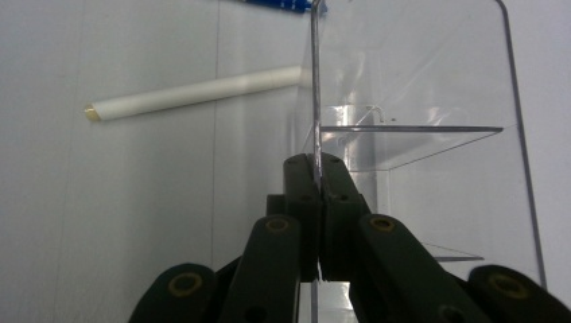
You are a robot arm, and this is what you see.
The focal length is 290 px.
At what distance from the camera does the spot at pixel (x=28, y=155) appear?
The depth is 18.4 cm.
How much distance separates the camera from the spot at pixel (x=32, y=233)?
17.8 cm, roughly.
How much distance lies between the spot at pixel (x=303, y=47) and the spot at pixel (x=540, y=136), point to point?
My estimate is 18.2 cm.
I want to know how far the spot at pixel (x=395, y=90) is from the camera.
About 19.4 cm.
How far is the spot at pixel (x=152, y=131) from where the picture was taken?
I'd estimate 19.1 cm.
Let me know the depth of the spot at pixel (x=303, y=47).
Depth: 20.6 cm.
